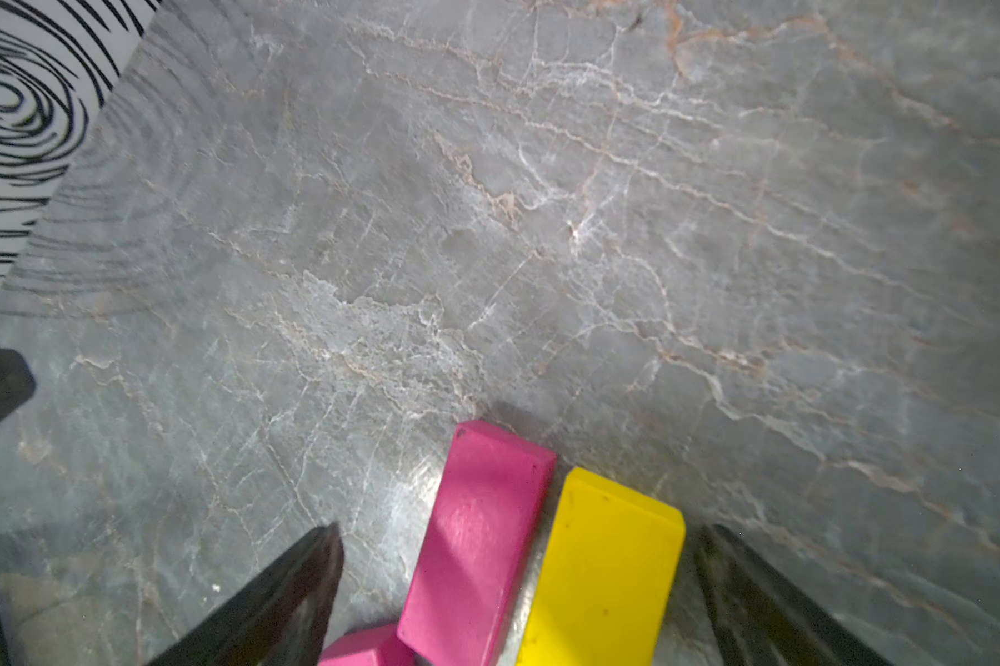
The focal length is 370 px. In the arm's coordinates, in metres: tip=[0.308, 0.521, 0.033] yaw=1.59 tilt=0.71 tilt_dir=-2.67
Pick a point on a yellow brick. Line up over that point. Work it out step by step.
Yellow brick: at (603, 570)
Going straight down, the gripper lands at: (530, 535)
Offset right in the picture ≈ 0.020 m
Offset up in the picture ≈ -0.005 m
Picture right, in the arm's axes = (cos(yaw), sin(yaw)) = (cos(1.59), sin(1.59)) = (-0.019, 1.000)
Picture up, in the arm's axes = (-sin(yaw), cos(yaw)) = (-1.000, -0.019)
Move = offset right × picture right + offset up × picture up = 0.020 × (-0.019, 1.000) + (-0.005) × (-1.000, -0.019) = (0.005, 0.020) m
Goal = tip + move = (0.308, 0.521) + (0.005, 0.020) = (0.313, 0.541) m
Length of the move = √(0.005² + 0.020²) = 0.021 m
Lined up before moving (within 0.02 m)? 0.021 ≥ 0.02, so no
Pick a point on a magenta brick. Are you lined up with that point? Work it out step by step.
Magenta brick: at (476, 541)
Going straight down, the gripper lands at: (530, 535)
Offset right in the picture ≈ -0.016 m
Offset up in the picture ≈ -0.004 m
Picture right, in the arm's axes = (cos(yaw), sin(yaw)) = (cos(1.59), sin(1.59)) = (-0.019, 1.000)
Picture up, in the arm's axes = (-sin(yaw), cos(yaw)) = (-1.000, -0.019)
Move = offset right × picture right + offset up × picture up = -0.016 × (-0.019, 1.000) + (-0.004) × (-1.000, -0.019) = (0.004, -0.016) m
Goal = tip + move = (0.308, 0.521) + (0.004, -0.016) = (0.312, 0.505) m
Length of the move = √(0.004² + (-0.016)²) = 0.016 m
Lined up (within 0.02 m)? 0.016 < 0.02, so yes
